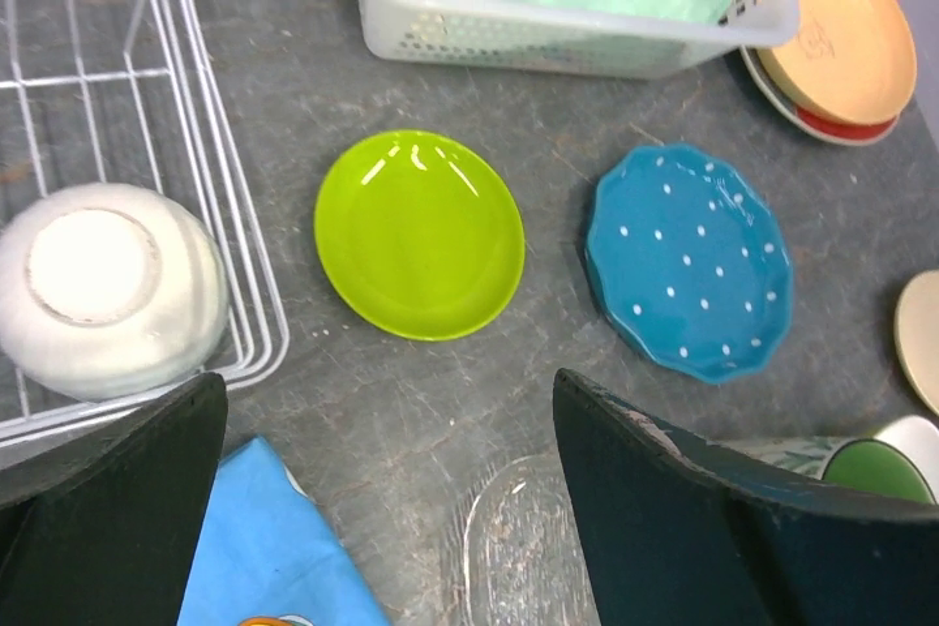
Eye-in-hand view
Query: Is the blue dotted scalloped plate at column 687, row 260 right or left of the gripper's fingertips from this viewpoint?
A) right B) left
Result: A
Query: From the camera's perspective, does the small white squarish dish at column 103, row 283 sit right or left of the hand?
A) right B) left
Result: B
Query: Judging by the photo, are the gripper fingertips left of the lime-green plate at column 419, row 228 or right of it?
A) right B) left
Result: B
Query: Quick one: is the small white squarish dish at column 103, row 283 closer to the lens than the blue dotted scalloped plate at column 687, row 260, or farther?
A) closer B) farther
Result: A
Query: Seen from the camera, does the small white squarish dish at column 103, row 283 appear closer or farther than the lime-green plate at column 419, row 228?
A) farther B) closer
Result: B
